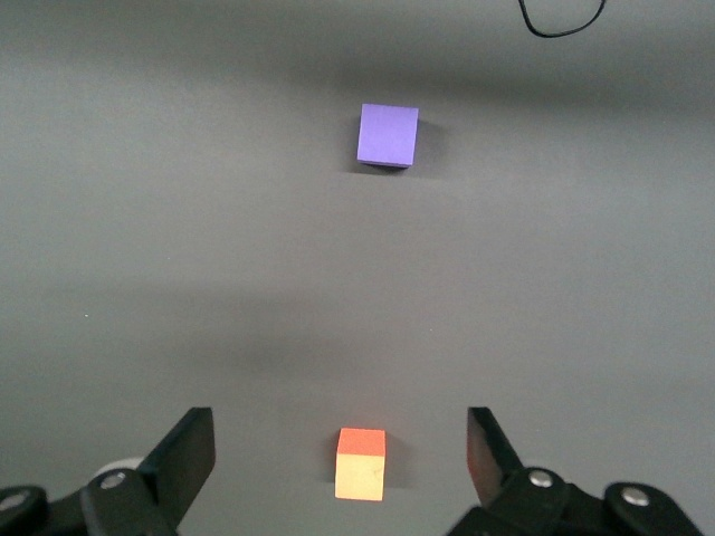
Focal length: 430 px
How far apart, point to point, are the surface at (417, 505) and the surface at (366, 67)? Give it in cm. 58.6 cm
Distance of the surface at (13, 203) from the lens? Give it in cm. 55.9 cm
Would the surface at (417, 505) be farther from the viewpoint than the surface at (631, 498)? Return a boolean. True
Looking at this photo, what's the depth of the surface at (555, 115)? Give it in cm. 51.1 cm
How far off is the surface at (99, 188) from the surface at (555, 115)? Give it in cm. 57.4 cm
